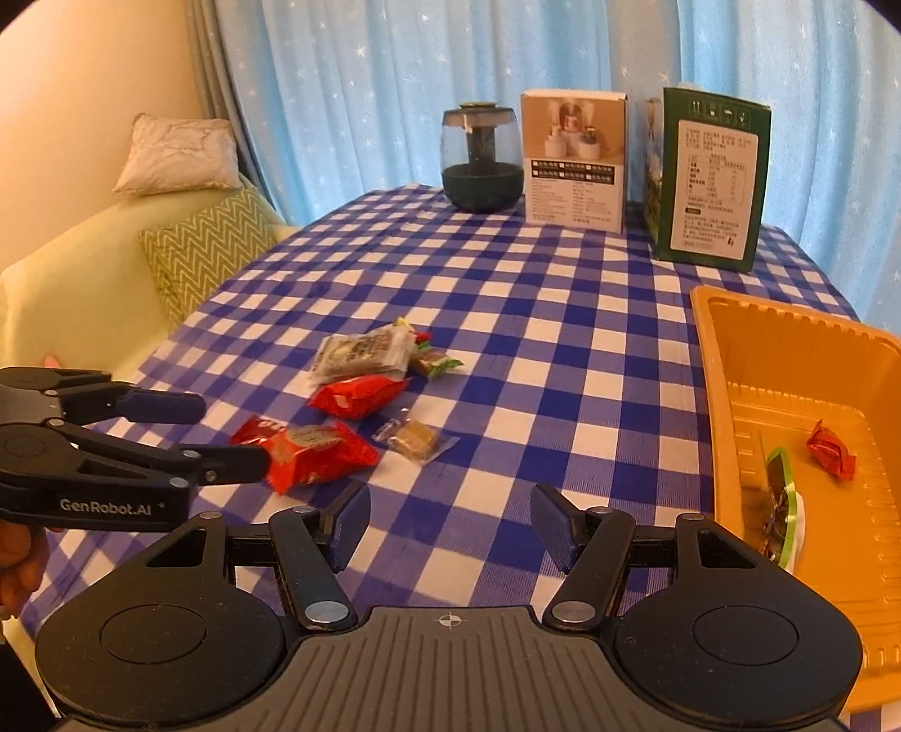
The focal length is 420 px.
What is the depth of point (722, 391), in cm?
18.6
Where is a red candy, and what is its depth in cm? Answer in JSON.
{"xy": [358, 397], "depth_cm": 26.8}
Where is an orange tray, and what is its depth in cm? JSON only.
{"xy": [780, 367], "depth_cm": 25.0}
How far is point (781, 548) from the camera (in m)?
0.149
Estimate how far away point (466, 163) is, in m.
0.581
